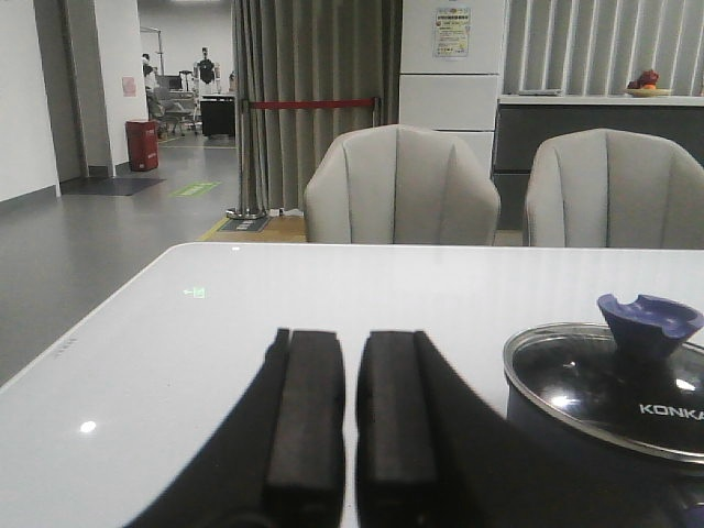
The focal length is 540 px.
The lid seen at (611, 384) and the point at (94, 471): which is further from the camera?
The point at (94, 471) is the more distant one.
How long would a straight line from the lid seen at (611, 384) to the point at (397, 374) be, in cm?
Somewhere around 26.9 cm.
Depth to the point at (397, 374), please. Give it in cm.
Maybe 10.2 cm.
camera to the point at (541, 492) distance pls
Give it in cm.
Approximately 6.8 cm.
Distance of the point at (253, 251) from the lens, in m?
Roughly 0.890 m.
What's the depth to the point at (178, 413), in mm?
462 mm from the camera.
